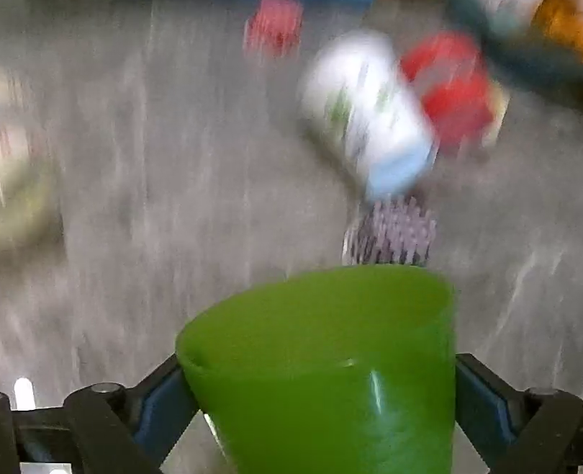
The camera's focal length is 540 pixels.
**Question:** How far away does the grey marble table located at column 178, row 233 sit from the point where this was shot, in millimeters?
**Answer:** 274

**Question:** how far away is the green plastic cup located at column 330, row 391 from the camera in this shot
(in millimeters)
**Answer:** 108

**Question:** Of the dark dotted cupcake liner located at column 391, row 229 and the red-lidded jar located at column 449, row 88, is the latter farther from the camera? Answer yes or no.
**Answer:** Yes

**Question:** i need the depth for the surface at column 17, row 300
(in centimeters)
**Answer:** 22

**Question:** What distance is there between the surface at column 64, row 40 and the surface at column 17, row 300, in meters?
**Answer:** 0.23

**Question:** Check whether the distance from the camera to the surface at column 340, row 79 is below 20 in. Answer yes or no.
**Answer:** Yes

